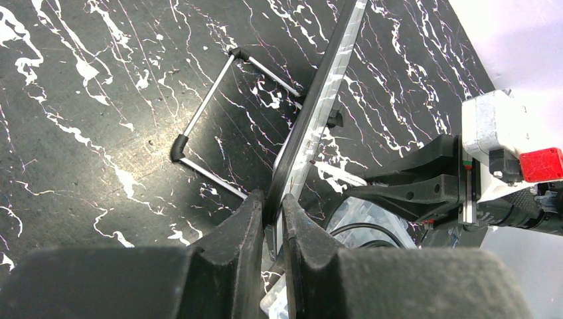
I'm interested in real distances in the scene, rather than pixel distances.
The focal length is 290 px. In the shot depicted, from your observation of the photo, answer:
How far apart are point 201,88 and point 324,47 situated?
20.1cm

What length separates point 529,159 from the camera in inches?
6.59

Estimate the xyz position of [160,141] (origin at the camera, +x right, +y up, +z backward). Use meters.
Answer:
(-0.116, 0.020, -0.286)

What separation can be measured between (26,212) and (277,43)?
12.46 inches

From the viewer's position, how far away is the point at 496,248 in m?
0.569

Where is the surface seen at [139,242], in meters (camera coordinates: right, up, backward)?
(-0.127, -0.075, -0.265)

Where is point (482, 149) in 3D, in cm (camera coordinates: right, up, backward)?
(13.5, 0.9, -18.6)

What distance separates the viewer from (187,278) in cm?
3.4

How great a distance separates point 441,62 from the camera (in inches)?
22.15

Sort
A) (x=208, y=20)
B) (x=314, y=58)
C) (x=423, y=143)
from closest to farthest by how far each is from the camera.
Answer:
1. (x=208, y=20)
2. (x=314, y=58)
3. (x=423, y=143)

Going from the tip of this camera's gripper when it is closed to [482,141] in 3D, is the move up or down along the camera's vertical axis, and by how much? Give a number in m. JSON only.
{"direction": "up", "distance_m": 0.031}

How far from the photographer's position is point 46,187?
23.7 centimetres

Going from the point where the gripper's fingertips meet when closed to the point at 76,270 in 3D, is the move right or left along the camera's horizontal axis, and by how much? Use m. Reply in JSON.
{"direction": "left", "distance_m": 0.020}

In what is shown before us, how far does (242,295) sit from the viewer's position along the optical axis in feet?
0.211

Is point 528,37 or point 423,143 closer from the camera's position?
point 423,143

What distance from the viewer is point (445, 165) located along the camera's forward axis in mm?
249

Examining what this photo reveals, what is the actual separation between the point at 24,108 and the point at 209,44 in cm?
18.5

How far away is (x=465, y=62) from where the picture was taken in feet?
2.000

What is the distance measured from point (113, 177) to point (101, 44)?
0.129m

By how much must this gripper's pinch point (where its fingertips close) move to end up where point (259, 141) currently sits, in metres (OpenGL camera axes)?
(-0.018, 0.043, -0.192)

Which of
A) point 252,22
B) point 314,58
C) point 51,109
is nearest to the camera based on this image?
point 51,109

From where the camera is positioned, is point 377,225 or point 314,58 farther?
point 314,58

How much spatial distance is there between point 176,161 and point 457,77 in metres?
0.583

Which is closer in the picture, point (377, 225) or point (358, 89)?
point (377, 225)

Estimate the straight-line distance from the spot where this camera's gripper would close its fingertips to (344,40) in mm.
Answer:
90

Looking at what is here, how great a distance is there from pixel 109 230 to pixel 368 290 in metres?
0.278

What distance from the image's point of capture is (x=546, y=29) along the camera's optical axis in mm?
567
